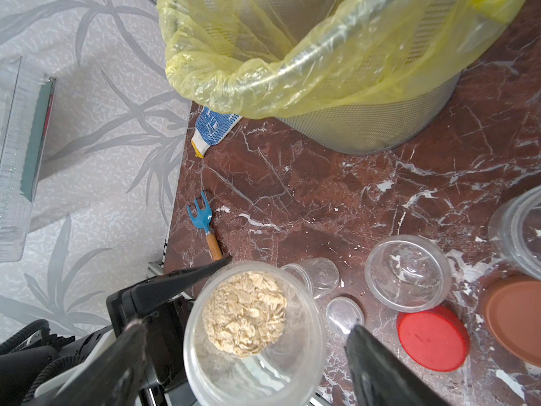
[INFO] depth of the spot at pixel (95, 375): 60 mm
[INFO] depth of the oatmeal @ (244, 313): 153 mm
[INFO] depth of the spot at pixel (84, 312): 595 mm
